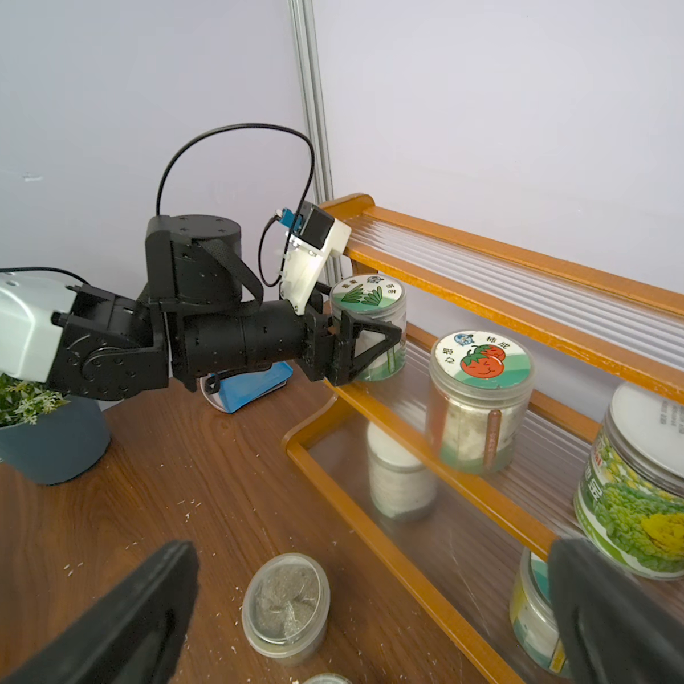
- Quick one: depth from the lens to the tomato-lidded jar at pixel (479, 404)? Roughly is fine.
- About 30 cm
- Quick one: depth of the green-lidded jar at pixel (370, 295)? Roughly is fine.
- About 42 cm
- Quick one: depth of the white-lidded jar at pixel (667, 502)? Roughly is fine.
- About 22 cm
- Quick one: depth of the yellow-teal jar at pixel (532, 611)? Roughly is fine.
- About 31 cm
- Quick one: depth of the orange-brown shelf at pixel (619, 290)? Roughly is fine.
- About 28 cm
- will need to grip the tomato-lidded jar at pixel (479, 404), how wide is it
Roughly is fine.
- About 8 cm
